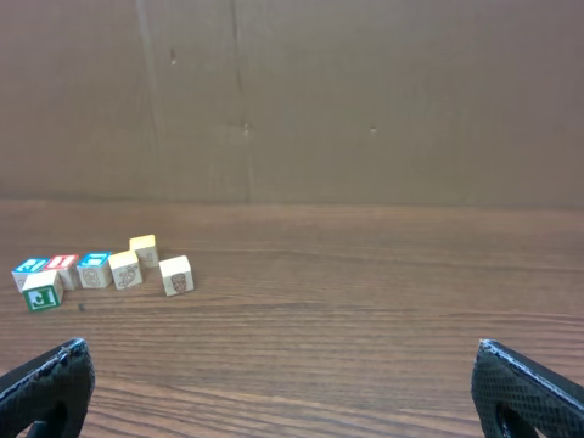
**From the jaws, how far left or right is the green-lettered cube at (x=44, y=291)?
A) right: 25.2 cm
B) left: 25.2 cm**
B)

**Measured only along the gripper's pointing direction, how far away from the fingertips is the green-lettered cube at (x=44, y=291)?
A) 53.1 cm
B) 27.2 cm**
B)

